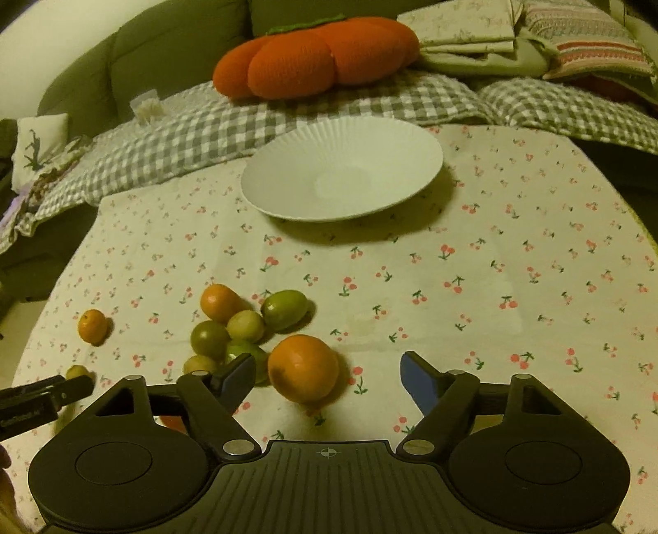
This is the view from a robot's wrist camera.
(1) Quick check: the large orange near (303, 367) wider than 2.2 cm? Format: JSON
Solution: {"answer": true}
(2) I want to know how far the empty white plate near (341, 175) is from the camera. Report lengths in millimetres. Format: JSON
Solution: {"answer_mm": 331}
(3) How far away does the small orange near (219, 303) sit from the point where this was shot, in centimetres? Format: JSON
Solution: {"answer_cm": 21.4}
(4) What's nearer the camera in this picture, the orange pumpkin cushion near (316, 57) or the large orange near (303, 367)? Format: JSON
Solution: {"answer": "large orange"}
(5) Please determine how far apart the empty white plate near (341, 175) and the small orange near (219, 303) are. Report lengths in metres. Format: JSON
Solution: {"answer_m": 0.203}
